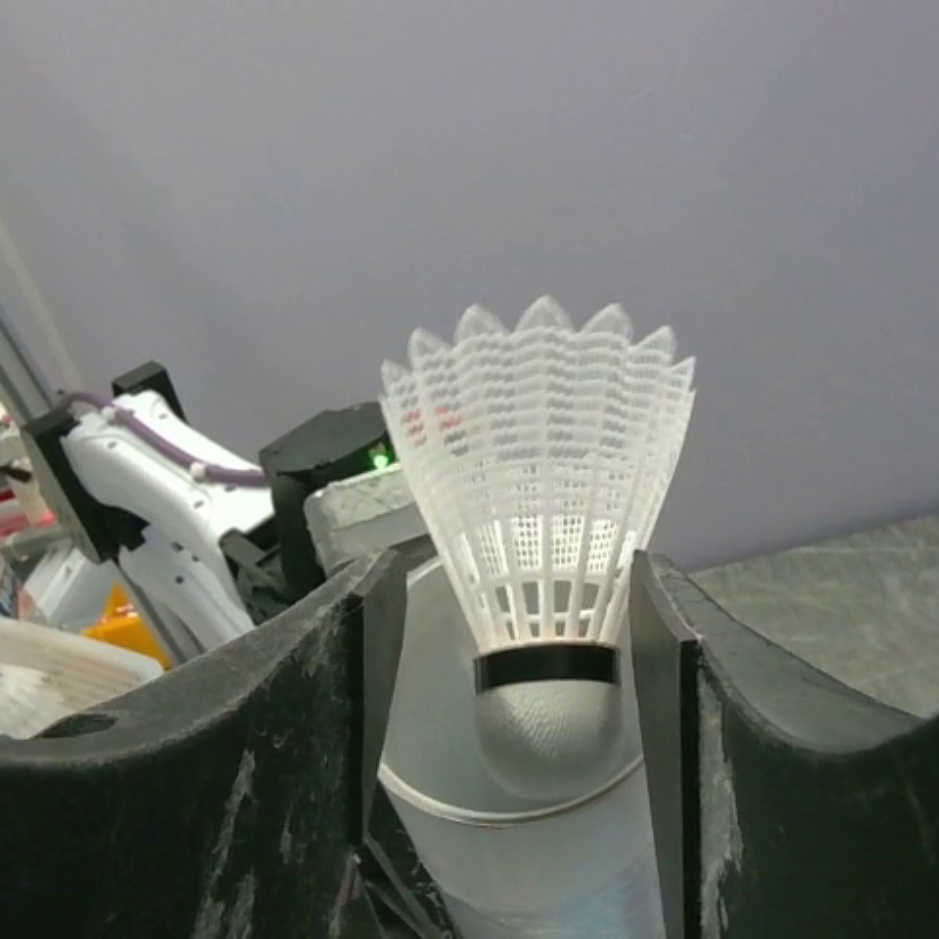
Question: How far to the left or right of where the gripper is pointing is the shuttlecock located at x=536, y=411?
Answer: 0.3 centimeters to the right

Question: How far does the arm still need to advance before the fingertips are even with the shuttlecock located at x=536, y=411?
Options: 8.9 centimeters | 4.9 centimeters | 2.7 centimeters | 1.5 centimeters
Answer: 2.7 centimeters

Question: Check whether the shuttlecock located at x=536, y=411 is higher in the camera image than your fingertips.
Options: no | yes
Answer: yes

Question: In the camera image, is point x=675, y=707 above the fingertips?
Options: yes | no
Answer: no

